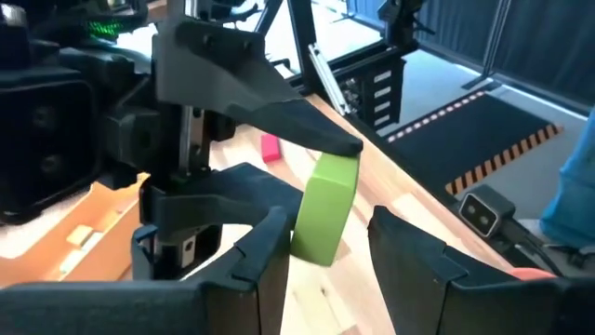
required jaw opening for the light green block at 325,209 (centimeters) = 1.5
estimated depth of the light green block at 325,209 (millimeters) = 91
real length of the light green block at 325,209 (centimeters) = 3.7
